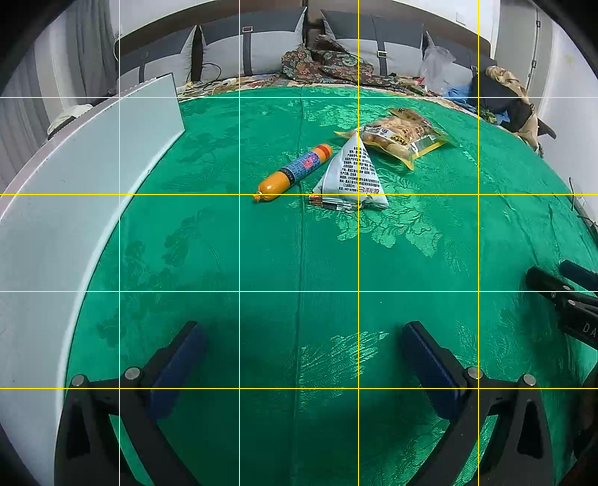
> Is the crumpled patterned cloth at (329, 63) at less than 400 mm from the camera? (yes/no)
No
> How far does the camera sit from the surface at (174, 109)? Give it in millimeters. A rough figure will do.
232 mm
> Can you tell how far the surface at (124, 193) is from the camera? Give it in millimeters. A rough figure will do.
169 mm
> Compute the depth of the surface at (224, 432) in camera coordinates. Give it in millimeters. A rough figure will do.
79 mm
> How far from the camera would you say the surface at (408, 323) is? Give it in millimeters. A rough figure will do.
102 mm
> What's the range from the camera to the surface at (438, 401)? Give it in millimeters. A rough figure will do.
62 mm
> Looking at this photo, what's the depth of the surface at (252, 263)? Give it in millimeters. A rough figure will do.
135 mm
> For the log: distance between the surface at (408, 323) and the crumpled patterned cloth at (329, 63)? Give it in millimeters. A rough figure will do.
1152 mm
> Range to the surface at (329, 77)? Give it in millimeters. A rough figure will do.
720 mm
